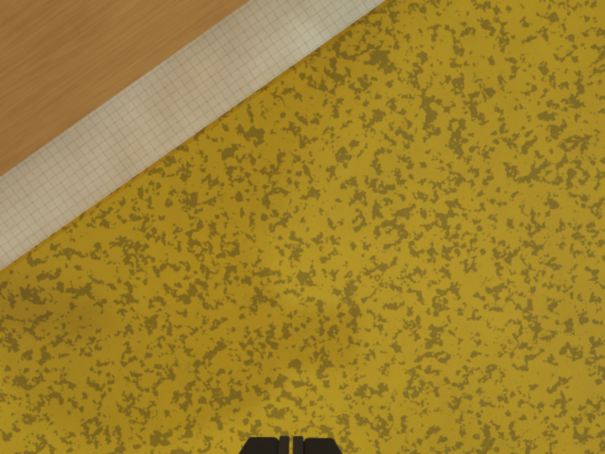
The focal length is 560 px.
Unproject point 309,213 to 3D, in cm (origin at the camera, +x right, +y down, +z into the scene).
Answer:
(0.2, -0.5, 19.6)

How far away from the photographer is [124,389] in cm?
19.9

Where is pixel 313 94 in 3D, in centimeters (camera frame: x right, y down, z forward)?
(0.4, -4.6, 19.3)

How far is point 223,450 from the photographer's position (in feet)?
0.660

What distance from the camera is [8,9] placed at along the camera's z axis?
0.579 meters

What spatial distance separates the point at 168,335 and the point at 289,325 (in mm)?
43

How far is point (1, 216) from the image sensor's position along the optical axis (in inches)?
40.05

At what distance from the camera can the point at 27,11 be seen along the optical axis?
60.3 cm

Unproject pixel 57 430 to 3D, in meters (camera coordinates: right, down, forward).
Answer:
(-0.088, 0.073, 0.199)

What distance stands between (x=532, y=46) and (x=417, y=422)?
139 mm

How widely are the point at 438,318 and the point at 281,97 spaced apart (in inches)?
3.77

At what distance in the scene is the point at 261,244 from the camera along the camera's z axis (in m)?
0.196

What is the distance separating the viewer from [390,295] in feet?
0.651

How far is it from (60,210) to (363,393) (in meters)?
0.945

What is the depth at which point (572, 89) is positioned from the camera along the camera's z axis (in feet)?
0.638

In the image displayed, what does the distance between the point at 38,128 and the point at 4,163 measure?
0.107 meters

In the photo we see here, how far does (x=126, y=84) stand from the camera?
0.992 metres

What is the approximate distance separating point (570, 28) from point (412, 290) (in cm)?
10.6
